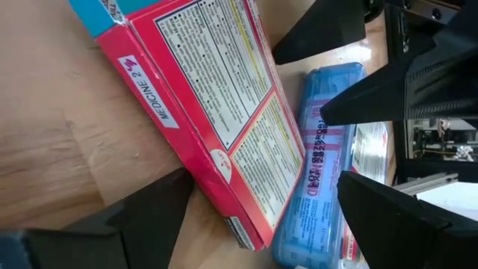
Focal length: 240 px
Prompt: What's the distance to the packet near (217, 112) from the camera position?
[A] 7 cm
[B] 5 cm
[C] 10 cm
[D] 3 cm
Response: C

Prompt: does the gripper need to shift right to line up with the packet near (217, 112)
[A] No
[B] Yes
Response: A

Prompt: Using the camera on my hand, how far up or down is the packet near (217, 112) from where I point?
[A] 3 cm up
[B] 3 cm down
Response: A

